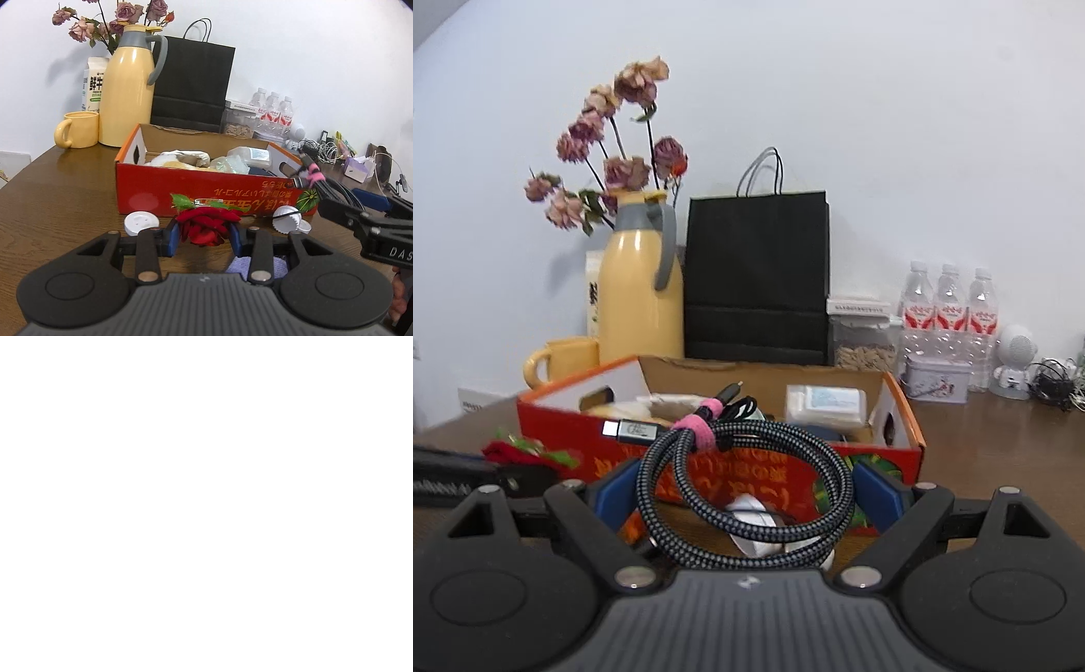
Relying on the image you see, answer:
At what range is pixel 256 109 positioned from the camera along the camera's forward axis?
1.886ft

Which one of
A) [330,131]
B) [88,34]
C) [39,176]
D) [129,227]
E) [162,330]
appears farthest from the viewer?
[330,131]

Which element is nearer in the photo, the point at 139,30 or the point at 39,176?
the point at 39,176

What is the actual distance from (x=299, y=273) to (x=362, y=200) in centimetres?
20.9

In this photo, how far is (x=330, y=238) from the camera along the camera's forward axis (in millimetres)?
253

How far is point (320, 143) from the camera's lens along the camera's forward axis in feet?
2.637

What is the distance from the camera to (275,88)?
70.3 centimetres

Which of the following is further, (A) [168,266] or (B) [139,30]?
(B) [139,30]

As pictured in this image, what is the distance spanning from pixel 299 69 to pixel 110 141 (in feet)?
2.566

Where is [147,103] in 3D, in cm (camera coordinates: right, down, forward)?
(-14.4, -17.1, 43.8)

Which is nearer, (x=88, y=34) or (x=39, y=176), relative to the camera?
(x=39, y=176)

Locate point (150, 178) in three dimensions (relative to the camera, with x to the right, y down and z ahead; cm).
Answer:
(-6.1, 0.7, 21.0)

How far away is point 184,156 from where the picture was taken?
0.338m

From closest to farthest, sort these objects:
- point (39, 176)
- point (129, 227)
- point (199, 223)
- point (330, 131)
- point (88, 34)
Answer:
point (199, 223)
point (129, 227)
point (39, 176)
point (88, 34)
point (330, 131)

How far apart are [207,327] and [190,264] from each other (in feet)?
0.497

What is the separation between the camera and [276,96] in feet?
2.295

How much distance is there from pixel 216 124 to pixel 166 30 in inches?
15.77

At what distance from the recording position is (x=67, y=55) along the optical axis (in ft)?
1.629

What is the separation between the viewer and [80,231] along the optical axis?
181 mm

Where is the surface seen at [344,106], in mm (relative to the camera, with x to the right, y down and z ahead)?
(743, -349, 787)

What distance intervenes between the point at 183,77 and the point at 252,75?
0.966 feet

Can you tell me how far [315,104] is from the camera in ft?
2.498

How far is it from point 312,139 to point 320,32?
543 millimetres
